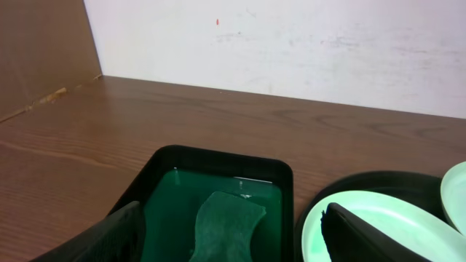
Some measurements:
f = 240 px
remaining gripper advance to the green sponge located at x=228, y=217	116 mm
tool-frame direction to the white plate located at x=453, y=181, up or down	down
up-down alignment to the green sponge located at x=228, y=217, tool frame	down 123 mm
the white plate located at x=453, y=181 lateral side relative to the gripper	right
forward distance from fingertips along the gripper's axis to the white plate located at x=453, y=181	178 mm
